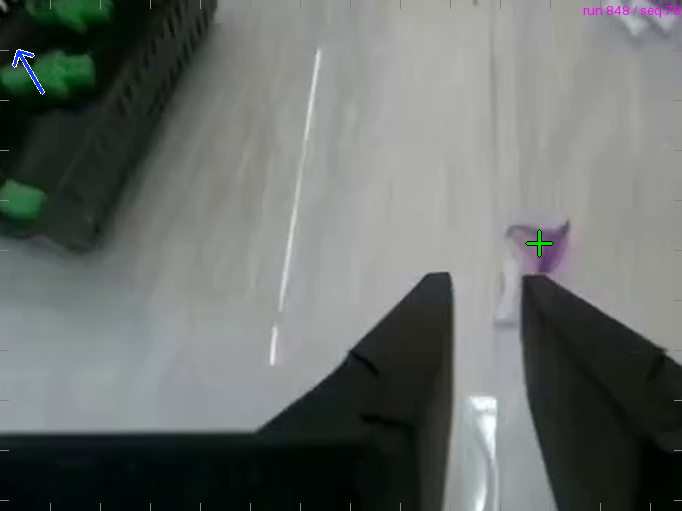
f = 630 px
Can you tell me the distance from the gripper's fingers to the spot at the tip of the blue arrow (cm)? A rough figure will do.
26 centimeters
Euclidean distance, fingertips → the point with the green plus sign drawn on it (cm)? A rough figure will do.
14 centimeters
